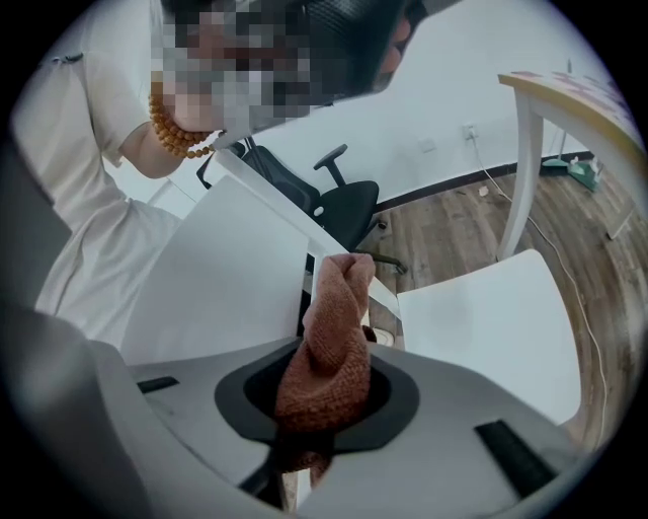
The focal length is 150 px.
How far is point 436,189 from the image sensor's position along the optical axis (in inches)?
32.66

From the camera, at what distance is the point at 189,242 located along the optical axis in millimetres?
72

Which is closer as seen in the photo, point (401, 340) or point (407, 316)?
point (407, 316)

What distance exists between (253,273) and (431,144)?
1064 millimetres

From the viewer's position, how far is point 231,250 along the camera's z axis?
92 millimetres

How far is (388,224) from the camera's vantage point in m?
1.03

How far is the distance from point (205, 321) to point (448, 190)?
4.179 ft

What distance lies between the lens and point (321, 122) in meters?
0.68

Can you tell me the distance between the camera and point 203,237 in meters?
0.08

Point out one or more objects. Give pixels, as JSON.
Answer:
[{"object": "rust-brown cloth", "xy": [332, 323]}]

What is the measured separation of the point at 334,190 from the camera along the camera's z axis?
2.727 ft

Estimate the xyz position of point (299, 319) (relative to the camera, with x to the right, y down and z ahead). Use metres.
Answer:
(-0.018, 0.049, 0.117)

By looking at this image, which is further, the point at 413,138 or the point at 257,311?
the point at 413,138

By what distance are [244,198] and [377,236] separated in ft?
3.42

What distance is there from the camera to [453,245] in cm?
66.9

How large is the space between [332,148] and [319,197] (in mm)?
309

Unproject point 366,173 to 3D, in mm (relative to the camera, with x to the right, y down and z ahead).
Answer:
(284, -549, 888)

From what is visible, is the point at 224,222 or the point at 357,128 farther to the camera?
the point at 357,128
